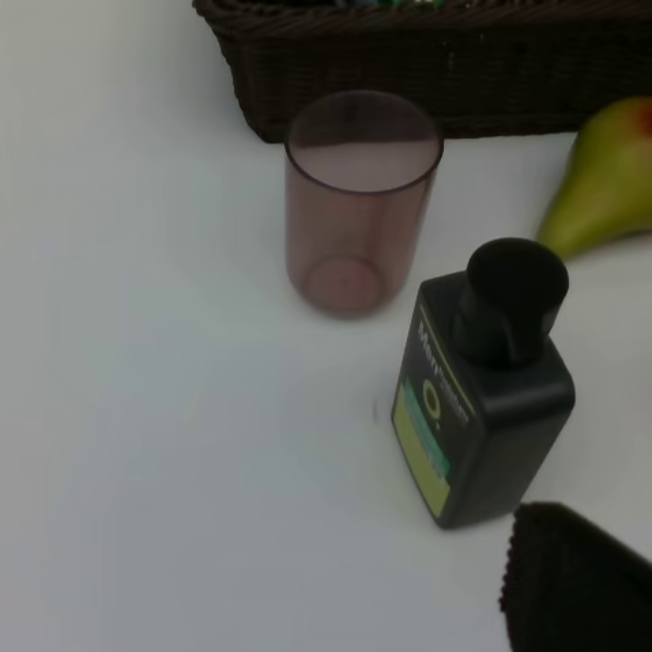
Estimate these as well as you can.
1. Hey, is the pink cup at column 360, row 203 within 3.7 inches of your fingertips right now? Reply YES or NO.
NO.
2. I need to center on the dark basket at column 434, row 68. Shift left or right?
The dark basket at column 434, row 68? right.
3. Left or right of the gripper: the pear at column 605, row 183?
Confirmed: right.
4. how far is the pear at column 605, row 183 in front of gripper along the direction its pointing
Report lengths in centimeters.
Roughly 29 centimeters ahead of the tips.
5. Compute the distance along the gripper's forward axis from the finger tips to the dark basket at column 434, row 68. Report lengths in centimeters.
I'd say 34 centimeters.
